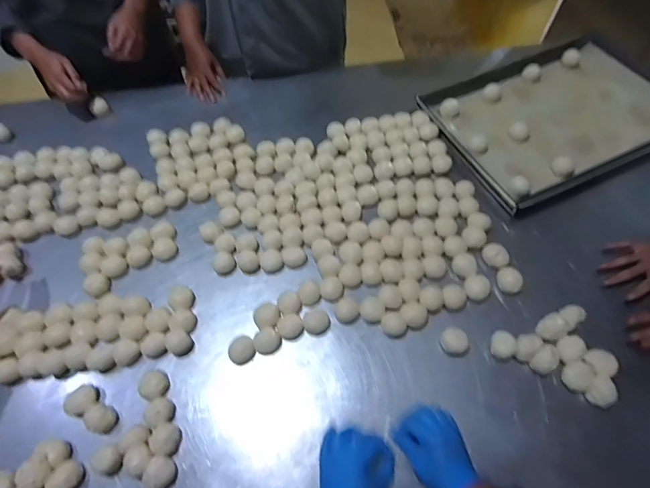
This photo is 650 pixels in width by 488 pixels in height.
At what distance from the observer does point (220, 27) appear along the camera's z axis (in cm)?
95.5

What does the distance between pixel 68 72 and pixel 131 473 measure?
2.878 ft

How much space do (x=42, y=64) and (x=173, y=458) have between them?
3.038 ft

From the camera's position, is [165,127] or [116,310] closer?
[116,310]

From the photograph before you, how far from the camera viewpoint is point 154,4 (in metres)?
0.989

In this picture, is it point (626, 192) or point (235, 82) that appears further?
point (235, 82)

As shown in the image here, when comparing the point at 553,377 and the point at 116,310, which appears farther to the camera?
the point at 116,310

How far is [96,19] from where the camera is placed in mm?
920

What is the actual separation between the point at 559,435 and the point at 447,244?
35.4 cm

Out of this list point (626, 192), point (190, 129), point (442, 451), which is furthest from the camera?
point (190, 129)

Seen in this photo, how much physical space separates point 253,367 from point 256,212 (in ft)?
1.027

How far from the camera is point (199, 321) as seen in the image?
0.705 metres

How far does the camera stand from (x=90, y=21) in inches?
35.86

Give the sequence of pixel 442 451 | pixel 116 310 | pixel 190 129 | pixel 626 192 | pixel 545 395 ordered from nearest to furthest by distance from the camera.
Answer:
pixel 442 451 → pixel 545 395 → pixel 116 310 → pixel 626 192 → pixel 190 129

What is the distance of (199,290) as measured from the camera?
733 millimetres

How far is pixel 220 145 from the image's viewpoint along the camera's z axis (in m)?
0.917

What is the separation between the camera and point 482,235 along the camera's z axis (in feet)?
2.461

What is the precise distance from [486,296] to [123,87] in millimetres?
1004

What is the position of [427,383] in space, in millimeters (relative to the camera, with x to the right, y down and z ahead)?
(166, 226, 630)

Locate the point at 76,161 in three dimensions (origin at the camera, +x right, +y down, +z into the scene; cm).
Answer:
(-56.9, -18.8, 88.8)

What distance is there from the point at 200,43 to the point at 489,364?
1.025m

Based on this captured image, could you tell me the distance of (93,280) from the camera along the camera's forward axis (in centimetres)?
74.1

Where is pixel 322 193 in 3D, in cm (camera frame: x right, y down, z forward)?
(-0.5, -10.7, 81.8)
